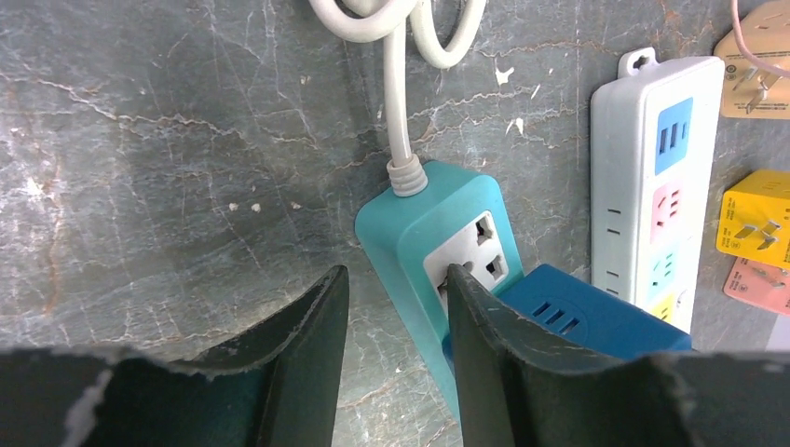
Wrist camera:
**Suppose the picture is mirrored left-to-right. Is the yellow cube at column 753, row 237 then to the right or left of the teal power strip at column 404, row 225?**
left

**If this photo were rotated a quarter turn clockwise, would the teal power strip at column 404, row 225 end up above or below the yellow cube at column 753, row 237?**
above

